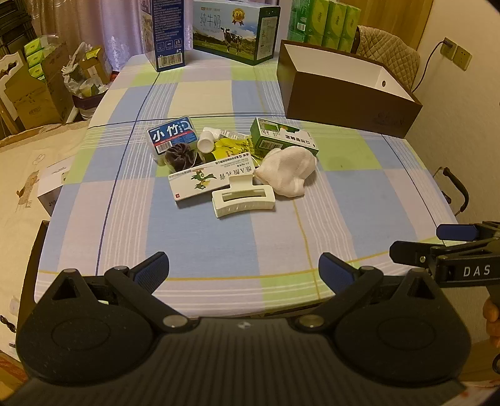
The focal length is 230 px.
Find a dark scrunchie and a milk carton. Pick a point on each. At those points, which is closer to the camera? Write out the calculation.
Dark scrunchie: pixel (180, 156), depth ~ 35.9 cm
Milk carton: pixel (233, 31), depth ~ 59.7 cm
Compare the depths: 35.9 < 59.7
Closer: dark scrunchie
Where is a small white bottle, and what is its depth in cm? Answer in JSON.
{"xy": [207, 139], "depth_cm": 36.2}
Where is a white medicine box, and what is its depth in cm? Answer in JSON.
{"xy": [200, 184], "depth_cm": 32.7}
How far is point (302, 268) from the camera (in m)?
0.295
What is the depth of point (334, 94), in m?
0.433
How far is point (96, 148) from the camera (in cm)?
40.3
